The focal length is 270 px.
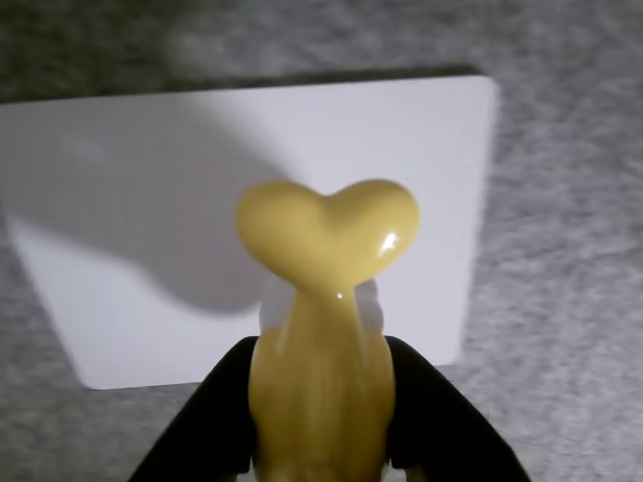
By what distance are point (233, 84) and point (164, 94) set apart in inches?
1.02

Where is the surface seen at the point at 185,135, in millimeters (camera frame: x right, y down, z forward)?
(-54, -41, 102)

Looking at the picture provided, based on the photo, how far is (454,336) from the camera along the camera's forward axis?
0.157m

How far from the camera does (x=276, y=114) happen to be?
0.335 ft

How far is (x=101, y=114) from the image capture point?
97 millimetres

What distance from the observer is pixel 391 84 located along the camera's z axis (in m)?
0.101

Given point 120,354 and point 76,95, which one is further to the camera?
point 120,354

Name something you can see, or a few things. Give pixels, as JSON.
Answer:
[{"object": "egg sudhi", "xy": [322, 338]}]

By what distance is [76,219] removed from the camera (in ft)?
0.372

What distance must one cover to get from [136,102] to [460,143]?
0.127 meters

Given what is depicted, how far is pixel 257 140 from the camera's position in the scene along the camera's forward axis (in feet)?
0.346

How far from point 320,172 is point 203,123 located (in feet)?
0.162

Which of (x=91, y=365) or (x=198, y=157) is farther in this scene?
(x=91, y=365)

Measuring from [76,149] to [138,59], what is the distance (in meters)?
0.044

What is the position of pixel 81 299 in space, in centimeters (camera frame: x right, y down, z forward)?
(-12.4, 3.0, 13.1)

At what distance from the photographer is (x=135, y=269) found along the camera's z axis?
4.95 inches

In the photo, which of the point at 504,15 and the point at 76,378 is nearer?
the point at 504,15

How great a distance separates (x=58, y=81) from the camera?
93 millimetres
